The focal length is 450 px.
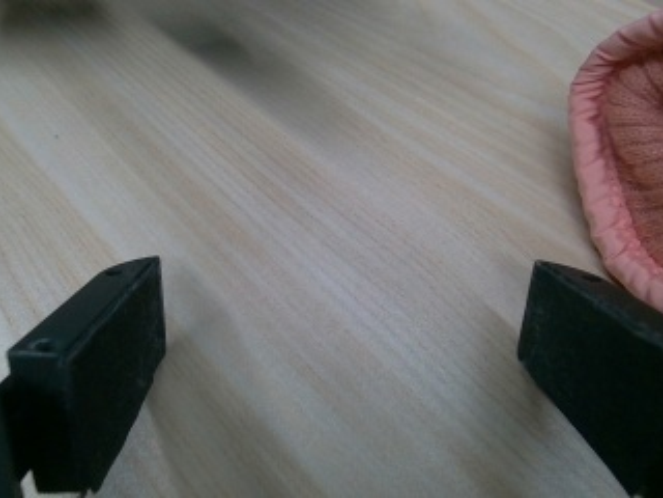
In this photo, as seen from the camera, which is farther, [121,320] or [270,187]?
[270,187]

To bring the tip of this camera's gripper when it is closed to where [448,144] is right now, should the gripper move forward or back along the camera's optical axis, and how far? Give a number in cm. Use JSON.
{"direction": "forward", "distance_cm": 2.2}

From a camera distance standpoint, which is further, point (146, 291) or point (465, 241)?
point (465, 241)

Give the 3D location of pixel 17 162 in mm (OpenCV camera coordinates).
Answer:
(-90, -25, 122)

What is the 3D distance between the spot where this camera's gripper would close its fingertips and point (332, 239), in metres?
0.010

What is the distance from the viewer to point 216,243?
11.4cm

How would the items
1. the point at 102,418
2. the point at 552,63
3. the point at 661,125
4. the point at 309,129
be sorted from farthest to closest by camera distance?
the point at 552,63
the point at 309,129
the point at 661,125
the point at 102,418

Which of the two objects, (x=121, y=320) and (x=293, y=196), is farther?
(x=293, y=196)

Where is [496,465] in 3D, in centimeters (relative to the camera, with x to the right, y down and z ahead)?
(3.3, 4.4, 9.4)

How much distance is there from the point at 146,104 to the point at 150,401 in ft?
0.295

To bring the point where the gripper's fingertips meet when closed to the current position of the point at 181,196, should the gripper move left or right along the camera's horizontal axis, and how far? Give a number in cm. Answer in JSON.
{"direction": "left", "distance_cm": 4.1}

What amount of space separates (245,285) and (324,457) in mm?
43

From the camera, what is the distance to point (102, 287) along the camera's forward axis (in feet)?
0.227

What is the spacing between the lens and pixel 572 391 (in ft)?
0.260

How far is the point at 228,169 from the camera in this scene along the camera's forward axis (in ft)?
0.413

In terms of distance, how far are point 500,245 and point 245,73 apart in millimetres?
94

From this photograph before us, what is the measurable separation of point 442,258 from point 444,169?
29 millimetres

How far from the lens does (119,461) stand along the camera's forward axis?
0.088 metres

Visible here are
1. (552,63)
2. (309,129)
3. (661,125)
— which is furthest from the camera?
(552,63)

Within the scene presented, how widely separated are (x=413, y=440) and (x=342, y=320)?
0.097 ft

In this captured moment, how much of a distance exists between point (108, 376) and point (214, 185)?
0.235 feet

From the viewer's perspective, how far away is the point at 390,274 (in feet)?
0.372

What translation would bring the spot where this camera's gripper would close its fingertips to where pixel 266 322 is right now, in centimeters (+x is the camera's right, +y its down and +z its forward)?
(-1.6, 1.1, -0.8)

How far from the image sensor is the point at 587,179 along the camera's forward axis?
0.118 metres

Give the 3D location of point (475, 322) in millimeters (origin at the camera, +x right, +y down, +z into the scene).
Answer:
(34, 17, 109)

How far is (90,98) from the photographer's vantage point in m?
0.136

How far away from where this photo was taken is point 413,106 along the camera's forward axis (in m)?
0.141
